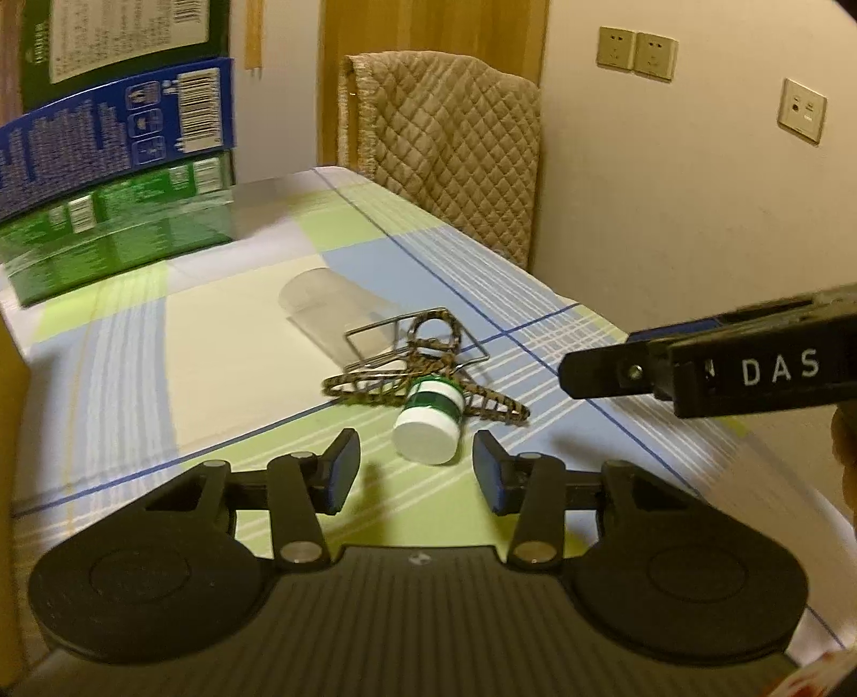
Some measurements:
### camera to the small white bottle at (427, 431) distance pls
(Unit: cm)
17.7

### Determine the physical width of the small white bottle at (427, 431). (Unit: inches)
1.1

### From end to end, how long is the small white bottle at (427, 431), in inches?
1.7

